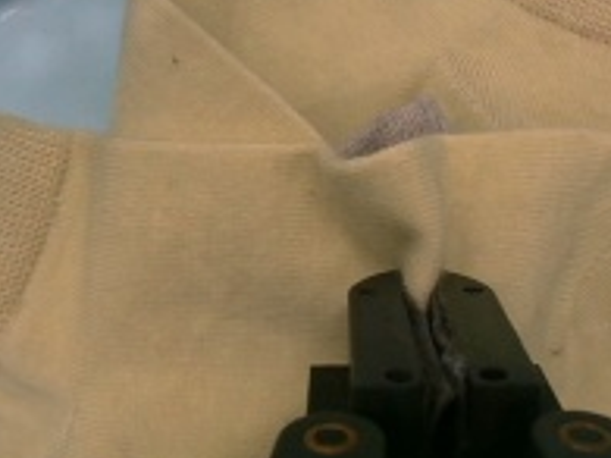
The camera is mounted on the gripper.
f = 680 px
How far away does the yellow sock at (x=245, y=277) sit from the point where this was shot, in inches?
4.5 inches
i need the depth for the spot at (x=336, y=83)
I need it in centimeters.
13.1 centimeters
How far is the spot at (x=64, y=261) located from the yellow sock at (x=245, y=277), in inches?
1.4 inches
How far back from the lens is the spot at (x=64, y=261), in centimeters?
12.4 centimeters
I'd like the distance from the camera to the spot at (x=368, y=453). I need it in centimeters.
6.7 centimeters
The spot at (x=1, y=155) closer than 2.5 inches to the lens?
no
